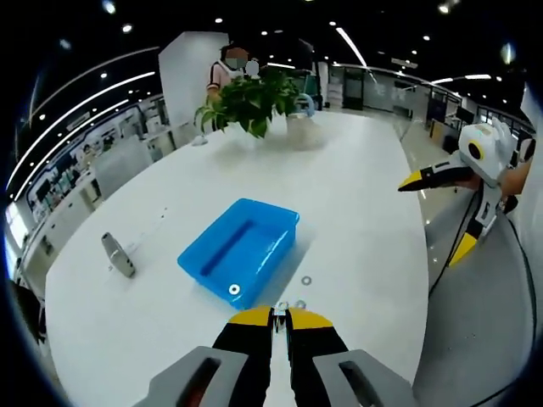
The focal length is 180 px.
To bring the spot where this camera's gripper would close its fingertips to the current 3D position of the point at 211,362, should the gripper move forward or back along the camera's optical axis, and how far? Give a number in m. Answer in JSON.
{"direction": "back", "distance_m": 0.067}

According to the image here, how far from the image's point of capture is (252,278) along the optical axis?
0.670ft

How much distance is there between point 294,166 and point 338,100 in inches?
241.23

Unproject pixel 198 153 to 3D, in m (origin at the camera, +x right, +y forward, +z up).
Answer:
(-0.380, 0.727, 0.306)

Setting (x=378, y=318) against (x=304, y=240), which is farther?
(x=304, y=240)

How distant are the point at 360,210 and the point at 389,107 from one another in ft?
21.594

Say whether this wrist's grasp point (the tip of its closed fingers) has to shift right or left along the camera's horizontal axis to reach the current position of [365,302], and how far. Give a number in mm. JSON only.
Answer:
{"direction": "right", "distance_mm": 114}

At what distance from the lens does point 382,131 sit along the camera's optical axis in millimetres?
870

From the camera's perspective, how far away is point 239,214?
324 mm

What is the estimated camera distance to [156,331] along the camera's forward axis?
187mm

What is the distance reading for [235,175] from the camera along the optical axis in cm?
51.1

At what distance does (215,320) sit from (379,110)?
6.871 meters

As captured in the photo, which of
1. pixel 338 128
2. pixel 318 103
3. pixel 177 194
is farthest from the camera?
pixel 318 103

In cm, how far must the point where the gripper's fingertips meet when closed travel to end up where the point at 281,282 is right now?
14.0

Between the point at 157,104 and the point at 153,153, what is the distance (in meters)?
1.998

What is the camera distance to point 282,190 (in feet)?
1.412

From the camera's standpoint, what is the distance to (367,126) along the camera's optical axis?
3.067ft

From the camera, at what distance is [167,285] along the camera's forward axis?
25.1cm

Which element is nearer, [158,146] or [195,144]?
[195,144]

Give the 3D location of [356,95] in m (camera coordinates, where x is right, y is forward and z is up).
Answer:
(2.544, 4.559, 4.190)

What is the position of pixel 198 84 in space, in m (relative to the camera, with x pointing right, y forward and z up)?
(-1.371, 2.090, 2.242)

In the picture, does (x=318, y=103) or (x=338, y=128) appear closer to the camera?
(x=338, y=128)

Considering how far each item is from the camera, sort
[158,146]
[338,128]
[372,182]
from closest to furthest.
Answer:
[372,182] → [338,128] → [158,146]

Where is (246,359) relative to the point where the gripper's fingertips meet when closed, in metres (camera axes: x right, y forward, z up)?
(-0.016, -0.064, 0.007)

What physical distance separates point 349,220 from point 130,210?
650 mm

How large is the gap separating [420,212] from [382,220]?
12.4cm

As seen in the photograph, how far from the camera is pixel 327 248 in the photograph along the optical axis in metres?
0.290
